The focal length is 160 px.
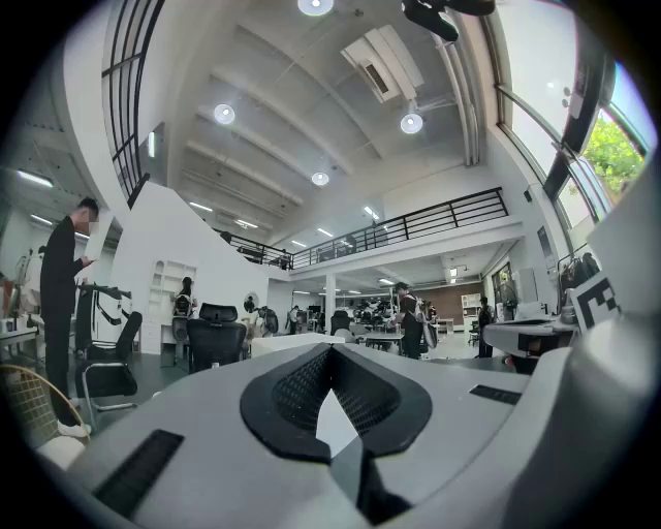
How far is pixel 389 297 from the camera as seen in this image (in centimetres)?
405.3

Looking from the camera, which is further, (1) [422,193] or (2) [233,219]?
(2) [233,219]

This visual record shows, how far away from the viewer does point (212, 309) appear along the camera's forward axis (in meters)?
1.121

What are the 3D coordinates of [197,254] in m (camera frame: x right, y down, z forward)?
(-3.284, -0.265, 3.170)

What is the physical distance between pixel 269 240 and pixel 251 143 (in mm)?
6060

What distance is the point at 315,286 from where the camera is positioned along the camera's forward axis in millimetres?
8572

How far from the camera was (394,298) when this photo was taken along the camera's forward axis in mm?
4096

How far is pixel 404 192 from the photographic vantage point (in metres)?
4.400

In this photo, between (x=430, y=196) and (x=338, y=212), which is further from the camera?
(x=338, y=212)

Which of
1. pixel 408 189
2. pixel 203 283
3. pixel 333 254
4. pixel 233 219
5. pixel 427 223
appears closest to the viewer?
pixel 203 283

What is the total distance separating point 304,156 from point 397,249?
15.636 ft

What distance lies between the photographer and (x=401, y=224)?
13.946 ft

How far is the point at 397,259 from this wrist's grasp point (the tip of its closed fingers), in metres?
4.206

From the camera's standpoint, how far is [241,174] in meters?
5.499

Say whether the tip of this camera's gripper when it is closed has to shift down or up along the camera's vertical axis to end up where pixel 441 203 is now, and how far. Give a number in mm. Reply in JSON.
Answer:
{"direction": "up", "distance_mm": 1774}

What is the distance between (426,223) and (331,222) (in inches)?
201.16

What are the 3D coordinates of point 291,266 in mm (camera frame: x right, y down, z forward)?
(-1950, 34, 7658)

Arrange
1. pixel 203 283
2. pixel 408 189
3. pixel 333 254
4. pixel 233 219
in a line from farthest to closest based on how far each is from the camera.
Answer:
pixel 233 219
pixel 333 254
pixel 408 189
pixel 203 283

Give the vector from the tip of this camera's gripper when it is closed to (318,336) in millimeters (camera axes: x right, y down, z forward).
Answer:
(-83, 384, 799)

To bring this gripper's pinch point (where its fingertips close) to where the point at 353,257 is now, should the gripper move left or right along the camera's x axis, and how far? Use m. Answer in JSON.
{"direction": "right", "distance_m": 0.702}

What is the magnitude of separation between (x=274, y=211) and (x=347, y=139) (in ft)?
16.875

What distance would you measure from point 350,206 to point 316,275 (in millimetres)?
2952

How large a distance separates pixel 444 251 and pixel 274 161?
648.4 centimetres

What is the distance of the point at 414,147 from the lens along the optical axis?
4067 millimetres

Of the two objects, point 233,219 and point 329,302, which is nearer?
point 329,302

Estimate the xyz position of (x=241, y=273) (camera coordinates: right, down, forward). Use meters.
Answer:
(-2.578, 0.228, 4.132)

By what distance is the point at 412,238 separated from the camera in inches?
152.84
